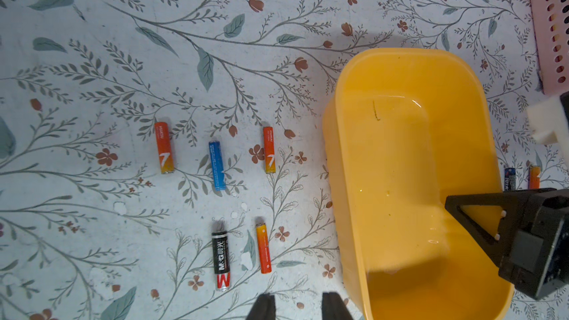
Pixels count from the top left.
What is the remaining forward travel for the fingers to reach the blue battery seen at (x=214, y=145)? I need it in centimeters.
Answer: 13.7
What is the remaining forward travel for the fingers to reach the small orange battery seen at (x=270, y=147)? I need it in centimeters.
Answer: 14.9
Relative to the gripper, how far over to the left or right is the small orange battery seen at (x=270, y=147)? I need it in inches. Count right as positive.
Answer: -1.4
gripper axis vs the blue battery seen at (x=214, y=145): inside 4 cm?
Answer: No.
